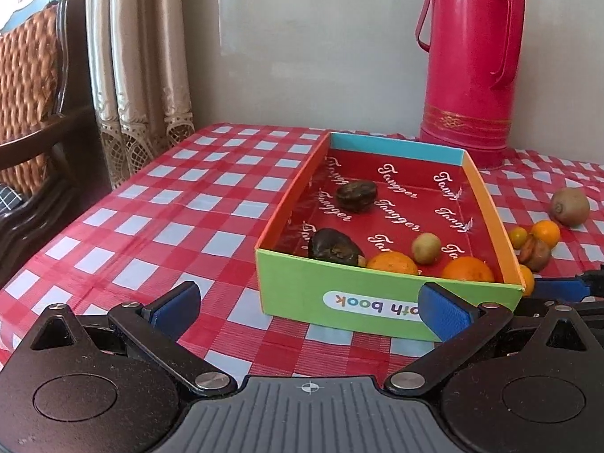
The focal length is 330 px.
Operator: need width of the dark wrinkled fruit at (353, 197)
Give it in centimetres. Round it.
Robot: 4
Operator: how far the dark wrinkled fruit at (353, 197) from the box at (430, 189)
Give it in centimetres. Round it.
Robot: 12
